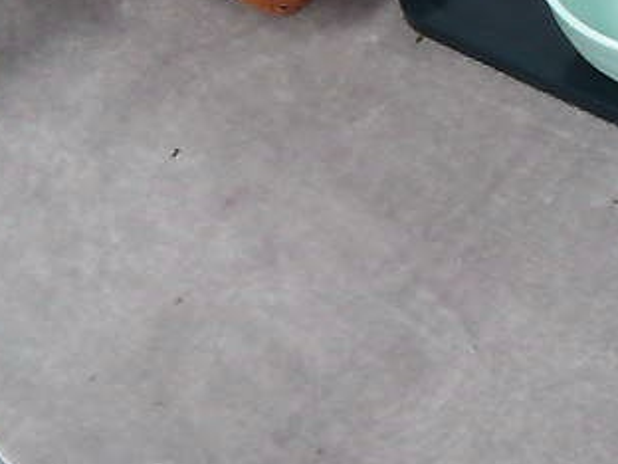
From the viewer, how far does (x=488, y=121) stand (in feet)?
1.212

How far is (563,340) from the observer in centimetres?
31.6

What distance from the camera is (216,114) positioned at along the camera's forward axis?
421 mm

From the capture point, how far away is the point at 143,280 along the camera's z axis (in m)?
0.392

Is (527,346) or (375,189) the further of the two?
(375,189)

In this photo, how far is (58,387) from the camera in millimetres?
381

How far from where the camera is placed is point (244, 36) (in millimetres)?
438

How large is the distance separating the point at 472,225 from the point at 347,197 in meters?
0.055

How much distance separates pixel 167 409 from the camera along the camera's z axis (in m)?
0.358

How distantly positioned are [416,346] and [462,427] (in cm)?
3.6

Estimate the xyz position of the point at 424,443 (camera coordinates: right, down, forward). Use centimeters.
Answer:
(4.2, 7.6, 31.6)

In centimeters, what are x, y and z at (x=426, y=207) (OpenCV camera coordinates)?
(4.7, -1.0, 36.0)

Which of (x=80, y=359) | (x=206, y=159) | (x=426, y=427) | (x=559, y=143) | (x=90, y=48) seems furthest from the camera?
(x=90, y=48)

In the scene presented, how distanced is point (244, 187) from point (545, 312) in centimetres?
14.4

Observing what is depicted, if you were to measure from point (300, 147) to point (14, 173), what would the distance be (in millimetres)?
153

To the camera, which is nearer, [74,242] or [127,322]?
[127,322]

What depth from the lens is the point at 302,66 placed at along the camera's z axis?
417mm

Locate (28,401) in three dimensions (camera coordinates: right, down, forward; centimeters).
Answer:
(-12.2, 7.4, 38.3)

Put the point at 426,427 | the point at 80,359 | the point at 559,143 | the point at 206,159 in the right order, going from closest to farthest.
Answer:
the point at 426,427 → the point at 559,143 → the point at 80,359 → the point at 206,159

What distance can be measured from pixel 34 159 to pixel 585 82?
26.2 cm

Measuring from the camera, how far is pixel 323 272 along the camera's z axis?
0.362m

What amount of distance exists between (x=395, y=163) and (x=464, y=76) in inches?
1.90

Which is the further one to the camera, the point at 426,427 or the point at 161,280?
the point at 161,280
